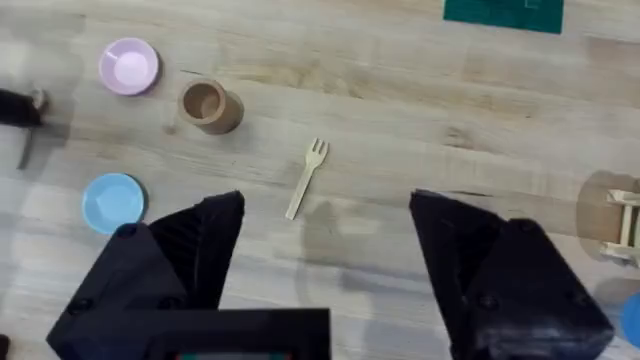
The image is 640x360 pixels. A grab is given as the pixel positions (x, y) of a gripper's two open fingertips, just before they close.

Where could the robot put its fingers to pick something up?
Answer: [[189, 132], [231, 86]]

